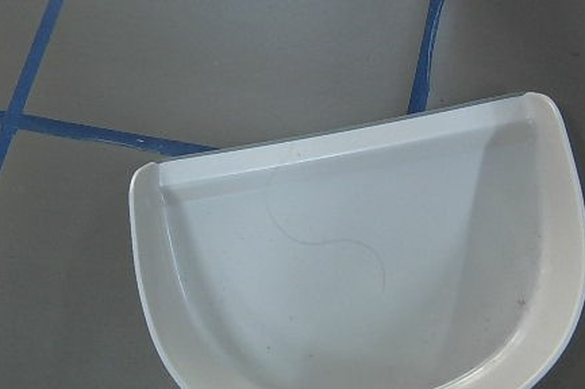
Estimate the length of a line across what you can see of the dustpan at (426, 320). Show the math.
True size ≈ 20.2 cm
Endpoints: (168, 369), (583, 291)
Size in pixels = √((583 − 168)² + (369 − 291)²) = 422 px
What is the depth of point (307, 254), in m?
0.35
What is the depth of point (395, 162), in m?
0.35
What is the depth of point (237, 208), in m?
0.35
